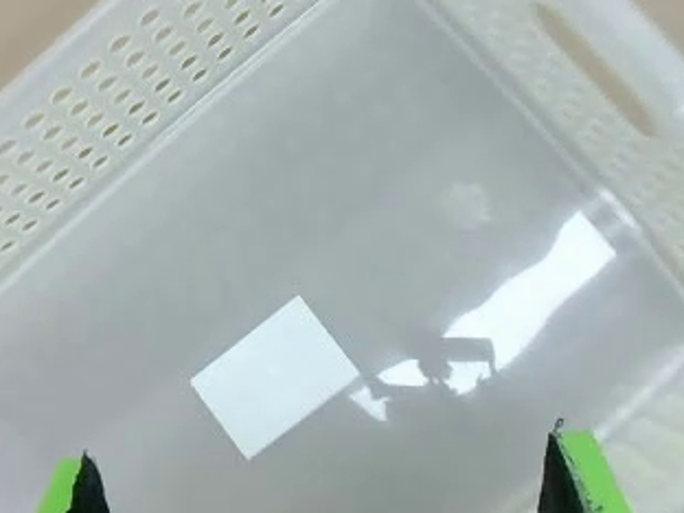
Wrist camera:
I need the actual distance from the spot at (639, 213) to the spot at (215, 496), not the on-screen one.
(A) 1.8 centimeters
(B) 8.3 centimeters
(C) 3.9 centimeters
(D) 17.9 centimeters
D
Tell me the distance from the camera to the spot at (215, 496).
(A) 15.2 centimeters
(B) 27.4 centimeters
B
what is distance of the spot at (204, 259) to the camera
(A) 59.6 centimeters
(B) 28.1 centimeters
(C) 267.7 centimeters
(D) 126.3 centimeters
B
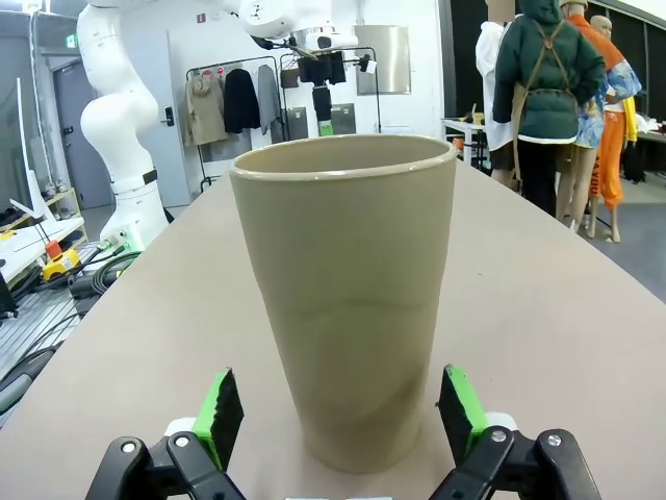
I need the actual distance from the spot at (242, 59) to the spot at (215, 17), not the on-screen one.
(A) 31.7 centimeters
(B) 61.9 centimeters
B
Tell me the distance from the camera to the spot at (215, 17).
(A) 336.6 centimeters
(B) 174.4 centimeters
A
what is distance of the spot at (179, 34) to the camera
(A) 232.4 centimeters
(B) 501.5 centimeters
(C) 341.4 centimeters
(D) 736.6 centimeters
C
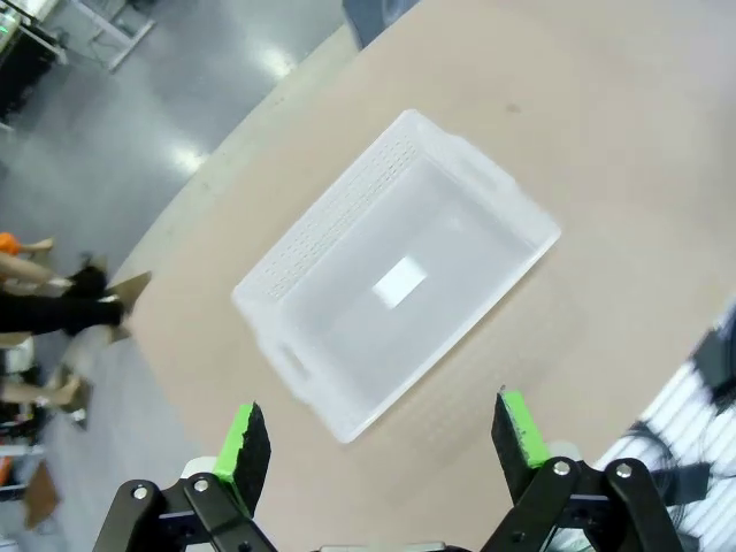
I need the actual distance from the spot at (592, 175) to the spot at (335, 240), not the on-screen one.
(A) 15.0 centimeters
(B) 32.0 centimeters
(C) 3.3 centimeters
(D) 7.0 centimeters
B
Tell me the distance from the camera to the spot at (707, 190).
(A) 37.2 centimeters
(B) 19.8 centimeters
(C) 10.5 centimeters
A
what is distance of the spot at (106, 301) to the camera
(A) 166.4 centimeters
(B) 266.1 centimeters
A
